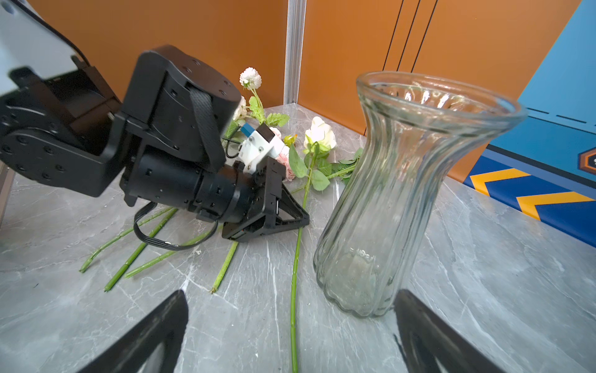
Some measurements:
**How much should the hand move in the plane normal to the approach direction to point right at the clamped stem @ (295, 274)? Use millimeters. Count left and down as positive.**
[-9, 129]

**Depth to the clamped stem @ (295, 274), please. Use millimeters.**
263

